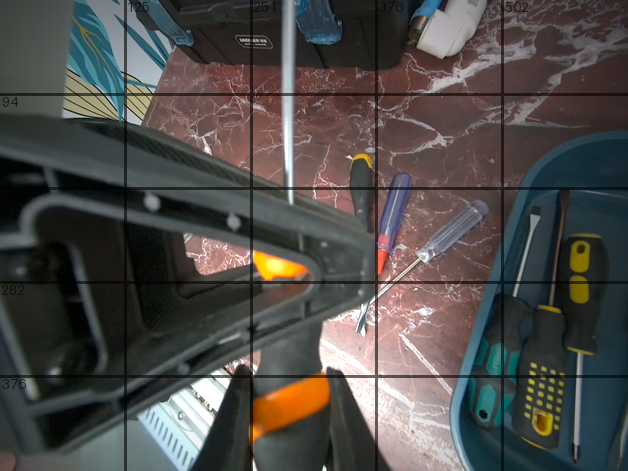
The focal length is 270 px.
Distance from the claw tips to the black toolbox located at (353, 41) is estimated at 326 mm.
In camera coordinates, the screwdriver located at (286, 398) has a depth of 73 mm.
